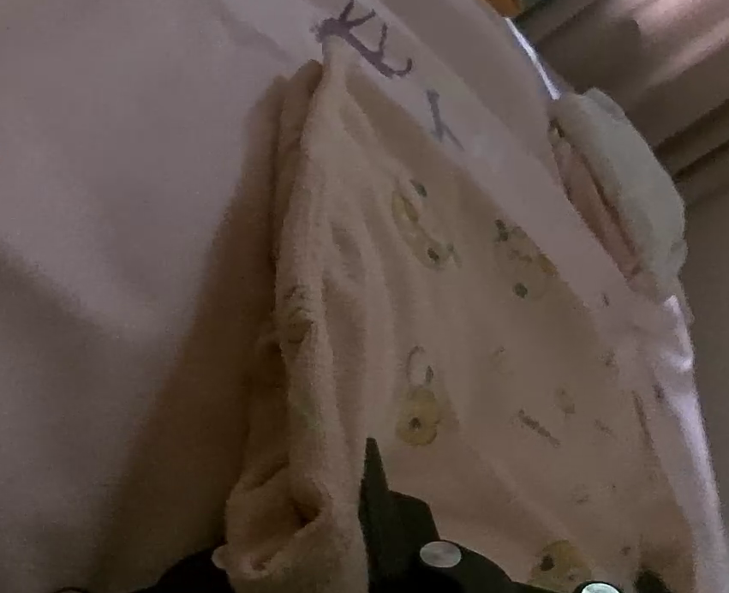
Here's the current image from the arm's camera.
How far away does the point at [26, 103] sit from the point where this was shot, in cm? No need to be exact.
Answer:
Somewhere near 10cm.
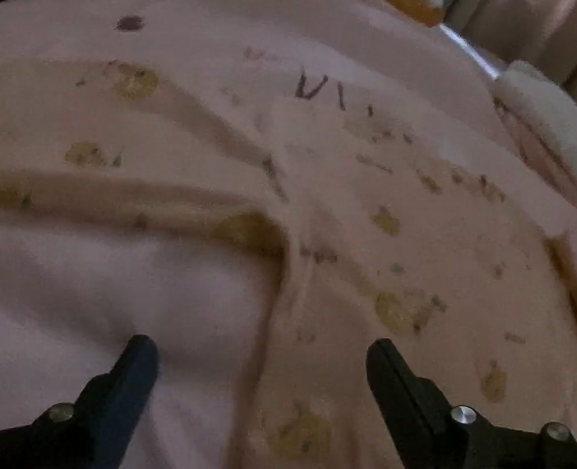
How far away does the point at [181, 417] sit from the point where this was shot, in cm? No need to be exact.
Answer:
Somewhere near 8cm.
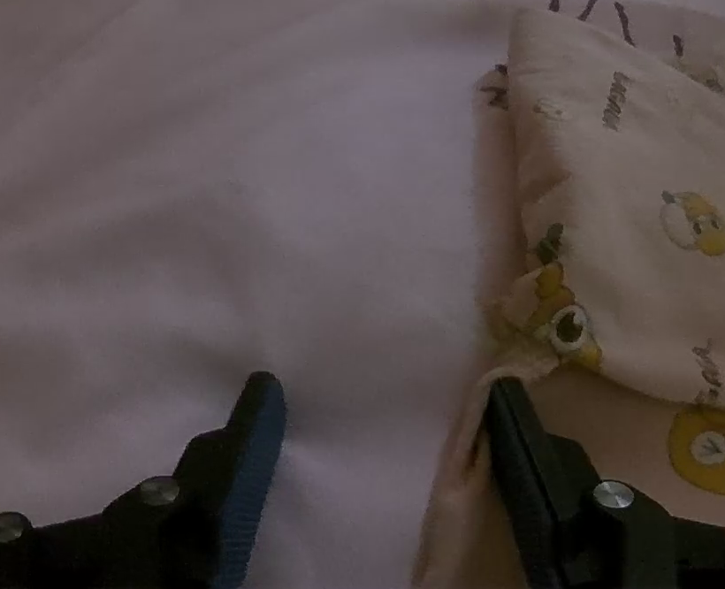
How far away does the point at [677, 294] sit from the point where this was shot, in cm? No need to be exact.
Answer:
Somewhere near 11cm.
